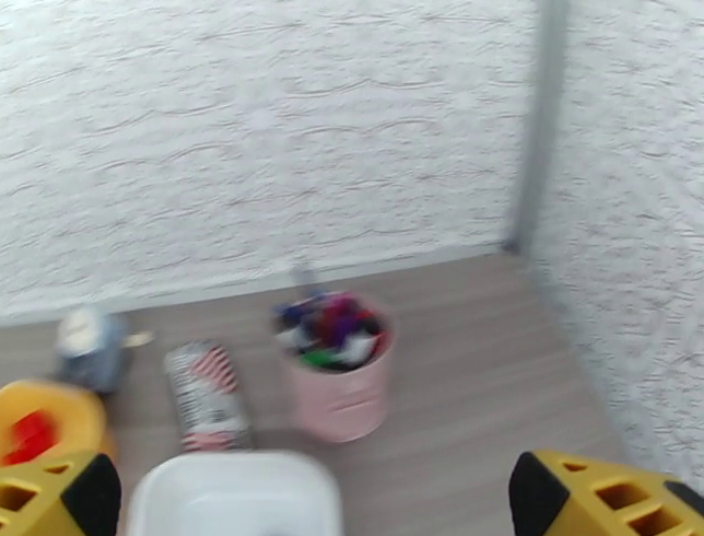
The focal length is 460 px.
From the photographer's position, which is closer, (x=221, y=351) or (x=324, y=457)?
(x=324, y=457)

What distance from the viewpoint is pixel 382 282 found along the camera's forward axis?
60.3 cm

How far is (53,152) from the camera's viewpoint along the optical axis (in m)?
0.442

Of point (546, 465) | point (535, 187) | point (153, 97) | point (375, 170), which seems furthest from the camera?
point (535, 187)

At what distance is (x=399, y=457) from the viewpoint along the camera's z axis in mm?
414

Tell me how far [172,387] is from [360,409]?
209mm

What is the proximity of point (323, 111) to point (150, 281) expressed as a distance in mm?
322

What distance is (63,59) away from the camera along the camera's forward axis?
1.259ft

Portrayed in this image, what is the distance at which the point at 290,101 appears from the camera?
48.7 centimetres

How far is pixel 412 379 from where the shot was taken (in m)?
0.486

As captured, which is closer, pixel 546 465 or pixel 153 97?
pixel 546 465

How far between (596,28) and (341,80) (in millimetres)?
311

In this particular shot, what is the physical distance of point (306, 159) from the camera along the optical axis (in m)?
0.534

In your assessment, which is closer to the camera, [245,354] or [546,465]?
[546,465]

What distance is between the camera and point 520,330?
1.740 ft

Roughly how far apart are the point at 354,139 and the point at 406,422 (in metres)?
0.322

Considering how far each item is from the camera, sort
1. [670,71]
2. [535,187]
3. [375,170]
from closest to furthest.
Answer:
1. [670,71]
2. [375,170]
3. [535,187]

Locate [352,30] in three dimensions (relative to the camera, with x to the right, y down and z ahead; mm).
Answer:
(4, -256, 451)

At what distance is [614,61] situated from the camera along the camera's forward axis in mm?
405

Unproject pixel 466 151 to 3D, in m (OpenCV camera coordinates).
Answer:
(0.150, -0.150, 0.576)

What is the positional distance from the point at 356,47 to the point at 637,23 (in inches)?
12.51

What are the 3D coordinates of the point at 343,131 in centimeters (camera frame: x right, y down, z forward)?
(-0.9, -15.8, 52.4)

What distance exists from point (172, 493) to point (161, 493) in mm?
15
